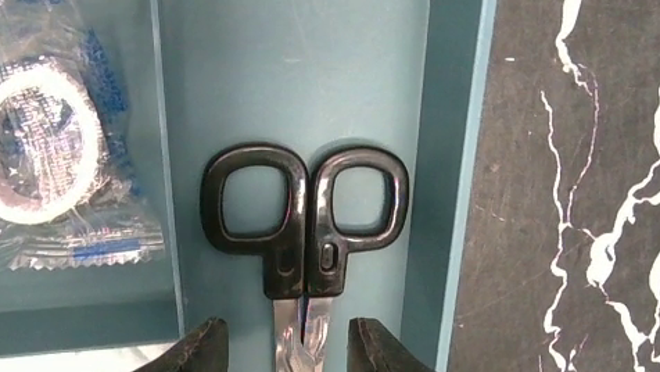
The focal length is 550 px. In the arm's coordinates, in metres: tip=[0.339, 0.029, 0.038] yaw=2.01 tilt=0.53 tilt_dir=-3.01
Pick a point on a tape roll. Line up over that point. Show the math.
Tape roll: pixel (49, 81)
Spot straight below the gripper: (276, 293)
Error right in the picture ≈ -0.056 m
Error up in the picture ≈ 0.063 m
Picture right, in the arm's axes = (cos(yaw), sin(yaw)) = (cos(2.01), sin(2.01)) = (-0.425, 0.905)
Picture up, in the arm's axes = (-sin(yaw), cos(yaw)) = (-0.905, -0.425)
Move = error right × picture right + error up × picture up = -0.056 × (-0.425, 0.905) + 0.063 × (-0.905, -0.425) = (-0.033, -0.077) m
New position = tip + move = (0.339, 0.029) + (-0.033, -0.077) = (0.306, -0.048) m
Length of the move = √((-0.033)² + (-0.077)²) = 0.084 m
Lined up to begin with (within 0.02 m)? 0.084 ≥ 0.02, so no
